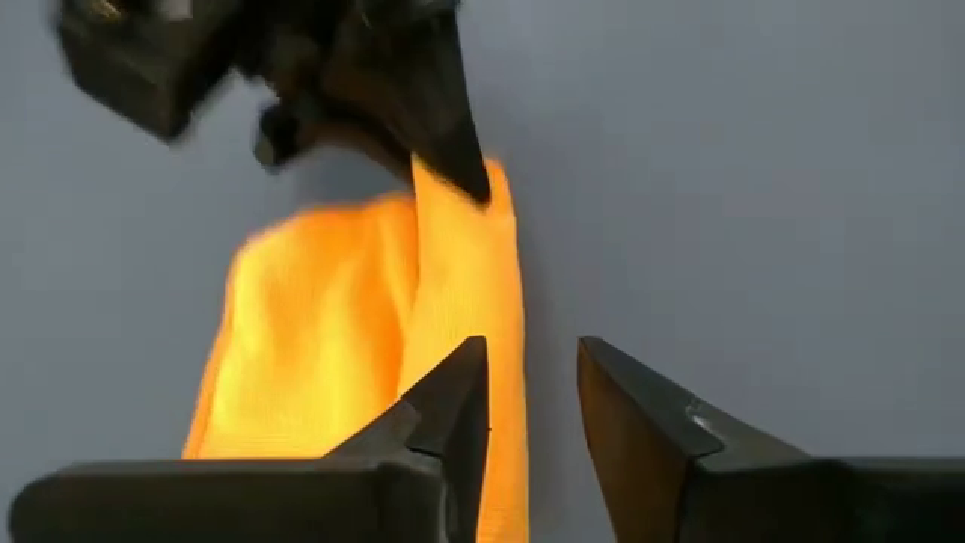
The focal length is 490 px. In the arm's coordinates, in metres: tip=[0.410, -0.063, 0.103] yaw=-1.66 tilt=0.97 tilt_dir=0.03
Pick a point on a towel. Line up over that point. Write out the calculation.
Towel: pixel (347, 332)
Going straight down, the gripper lands at: (557, 471)
Gap right in the image ≈ -0.083 m
Gap up in the image ≈ 0.052 m
Image right, in the arm's axes = (cos(yaw), sin(yaw)) = (cos(-1.66), sin(-1.66)) = (-0.089, -0.996)
Image up, in the arm's axes = (-sin(yaw), cos(yaw)) = (0.996, -0.089)
Move = gap right · image right + gap up · image up = -0.083 · (-0.089, -0.996) + 0.052 · (0.996, -0.089) = (0.059, 0.078) m
New position = tip + move = (0.410, -0.063) + (0.059, 0.078) = (0.469, 0.015) m
Distance to move = √(0.059² + 0.078²) = 0.098 m
Already lined up (within 0.02 m)? 0.098 ≥ 0.02, so no
